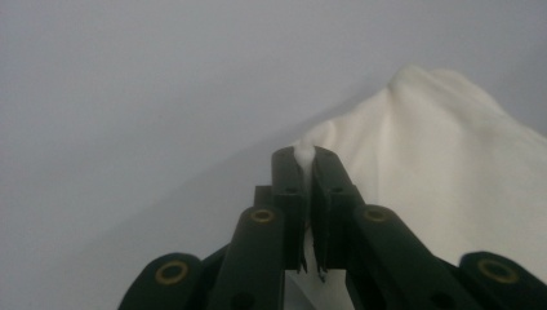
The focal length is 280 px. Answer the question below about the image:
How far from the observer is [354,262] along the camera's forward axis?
7.2cm

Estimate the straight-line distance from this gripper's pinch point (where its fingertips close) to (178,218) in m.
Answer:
0.06

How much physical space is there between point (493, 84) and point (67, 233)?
0.853 feet

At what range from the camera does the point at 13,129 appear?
13.5 cm

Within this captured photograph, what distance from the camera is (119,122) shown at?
0.14 m

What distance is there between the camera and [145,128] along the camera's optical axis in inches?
5.64

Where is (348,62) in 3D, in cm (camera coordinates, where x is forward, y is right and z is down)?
(18.5, 5.0, -6.1)

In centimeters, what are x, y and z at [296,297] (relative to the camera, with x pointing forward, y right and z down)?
(9.2, 0.7, 4.7)

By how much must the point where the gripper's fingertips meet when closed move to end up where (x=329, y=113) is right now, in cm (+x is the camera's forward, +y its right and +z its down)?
(4.8, 2.3, -3.2)

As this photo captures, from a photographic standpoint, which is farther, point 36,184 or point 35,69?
point 35,69

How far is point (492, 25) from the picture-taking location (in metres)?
0.23

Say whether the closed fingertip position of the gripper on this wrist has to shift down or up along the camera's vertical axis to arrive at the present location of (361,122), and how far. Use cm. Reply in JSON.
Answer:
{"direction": "up", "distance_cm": 2.5}

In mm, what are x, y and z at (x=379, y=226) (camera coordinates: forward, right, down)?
(67, 25, 17)

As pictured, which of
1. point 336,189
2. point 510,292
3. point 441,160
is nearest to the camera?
point 510,292

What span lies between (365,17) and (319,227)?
191 mm

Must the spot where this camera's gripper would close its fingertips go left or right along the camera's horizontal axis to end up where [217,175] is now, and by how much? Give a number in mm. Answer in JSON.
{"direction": "left", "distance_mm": 37}

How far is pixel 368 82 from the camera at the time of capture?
0.584ft

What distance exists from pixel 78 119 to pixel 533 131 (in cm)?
25.7

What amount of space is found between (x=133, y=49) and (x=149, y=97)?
0.04 metres

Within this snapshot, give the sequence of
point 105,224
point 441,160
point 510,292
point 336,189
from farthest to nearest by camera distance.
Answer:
point 441,160 > point 105,224 > point 336,189 > point 510,292

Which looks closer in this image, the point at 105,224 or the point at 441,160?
the point at 105,224

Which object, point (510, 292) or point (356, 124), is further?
point (356, 124)

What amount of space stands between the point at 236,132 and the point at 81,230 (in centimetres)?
8.1

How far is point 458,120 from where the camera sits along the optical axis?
155mm

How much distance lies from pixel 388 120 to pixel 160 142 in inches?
4.81

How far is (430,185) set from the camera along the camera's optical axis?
128mm

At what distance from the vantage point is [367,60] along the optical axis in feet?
0.62
